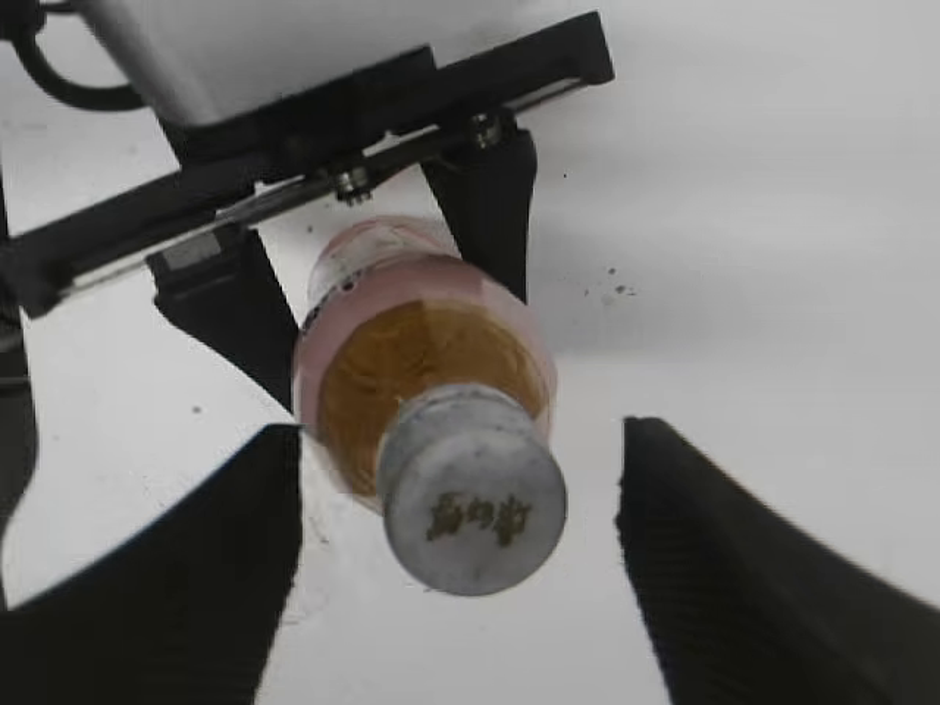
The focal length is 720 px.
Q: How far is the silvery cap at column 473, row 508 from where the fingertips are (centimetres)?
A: 1.1 cm.
